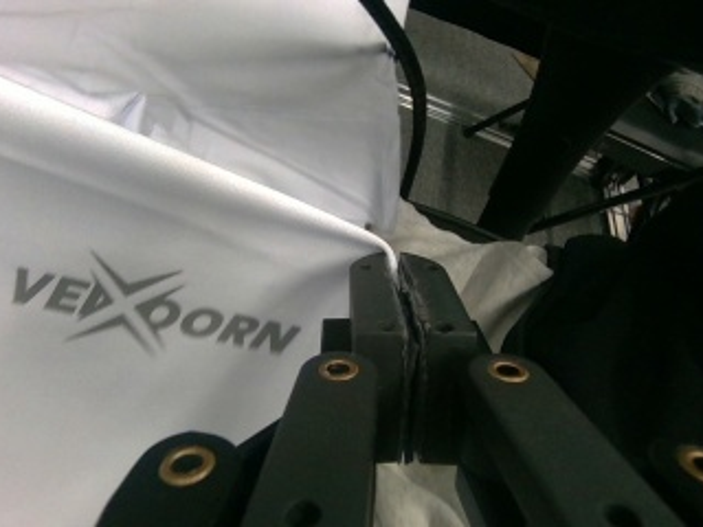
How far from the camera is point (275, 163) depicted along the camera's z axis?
0.225 metres

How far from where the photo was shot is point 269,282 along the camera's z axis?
162mm

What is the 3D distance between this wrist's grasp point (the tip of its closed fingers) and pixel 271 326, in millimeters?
64

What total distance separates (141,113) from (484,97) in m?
1.459

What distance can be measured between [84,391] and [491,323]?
0.219 m

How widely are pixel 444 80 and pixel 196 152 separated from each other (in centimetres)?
142.7

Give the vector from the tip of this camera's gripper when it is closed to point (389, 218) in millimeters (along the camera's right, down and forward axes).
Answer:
(9, -29, 123)

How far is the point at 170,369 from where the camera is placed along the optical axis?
15.6cm

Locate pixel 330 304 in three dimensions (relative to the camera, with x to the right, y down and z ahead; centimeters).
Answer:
(-0.7, 1.4, 16.3)

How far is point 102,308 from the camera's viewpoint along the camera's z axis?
0.497ft

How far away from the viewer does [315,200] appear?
8.69 inches

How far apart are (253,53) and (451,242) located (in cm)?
17.1

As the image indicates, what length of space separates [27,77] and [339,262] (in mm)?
166

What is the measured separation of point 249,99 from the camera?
0.239 metres

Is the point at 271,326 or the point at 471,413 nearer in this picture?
the point at 471,413

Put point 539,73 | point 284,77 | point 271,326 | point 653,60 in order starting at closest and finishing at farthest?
point 271,326
point 284,77
point 653,60
point 539,73

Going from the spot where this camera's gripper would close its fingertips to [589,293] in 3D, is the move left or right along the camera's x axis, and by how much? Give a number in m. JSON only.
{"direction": "right", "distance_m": 0.124}

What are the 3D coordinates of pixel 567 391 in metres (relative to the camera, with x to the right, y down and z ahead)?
(0.099, 0.059, 0.218)

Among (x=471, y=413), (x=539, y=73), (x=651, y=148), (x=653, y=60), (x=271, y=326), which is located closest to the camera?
(x=471, y=413)

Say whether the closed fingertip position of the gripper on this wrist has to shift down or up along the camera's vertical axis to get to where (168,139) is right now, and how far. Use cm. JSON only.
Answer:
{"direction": "up", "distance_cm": 6.1}

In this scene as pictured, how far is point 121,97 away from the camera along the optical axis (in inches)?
8.42

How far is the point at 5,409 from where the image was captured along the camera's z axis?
0.432 ft

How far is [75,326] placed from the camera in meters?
0.149

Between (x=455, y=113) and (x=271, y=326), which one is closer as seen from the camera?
(x=271, y=326)

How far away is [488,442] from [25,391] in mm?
135

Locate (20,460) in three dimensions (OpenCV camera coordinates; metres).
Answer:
(-0.090, 0.054, 0.128)

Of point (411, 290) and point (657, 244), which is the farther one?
point (657, 244)
